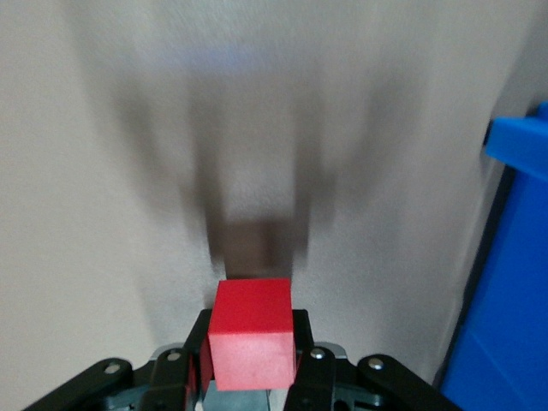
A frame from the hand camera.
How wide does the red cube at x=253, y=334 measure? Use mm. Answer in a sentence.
The true width of the red cube at x=253, y=334 is 34mm.

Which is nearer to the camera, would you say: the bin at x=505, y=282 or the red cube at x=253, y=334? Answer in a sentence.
Of the bin at x=505, y=282 and the red cube at x=253, y=334, the shallower in depth is the red cube.

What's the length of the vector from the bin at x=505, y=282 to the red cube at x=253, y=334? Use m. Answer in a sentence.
A straight line from the bin at x=505, y=282 to the red cube at x=253, y=334 would be 0.126m long.

